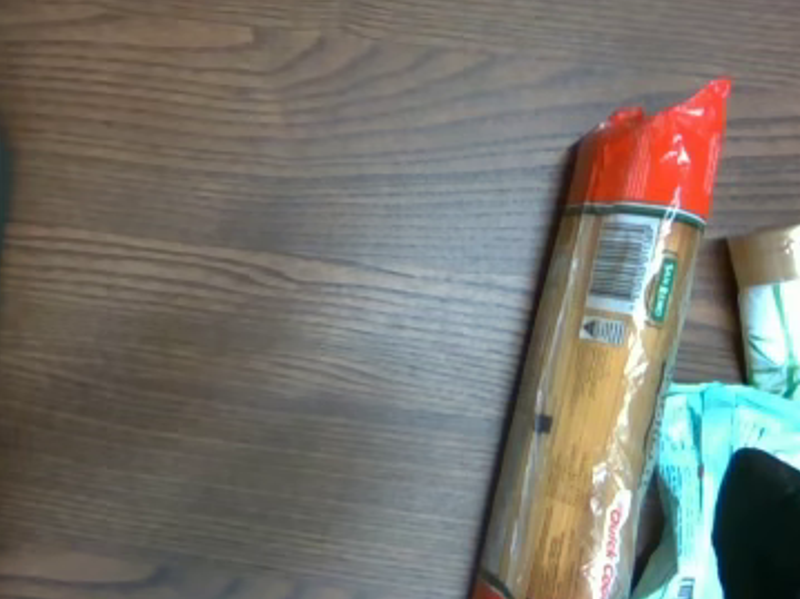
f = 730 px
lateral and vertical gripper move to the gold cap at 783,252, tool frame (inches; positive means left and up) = (-8.7, -3.5)
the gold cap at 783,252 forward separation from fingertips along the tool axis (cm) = 23.7
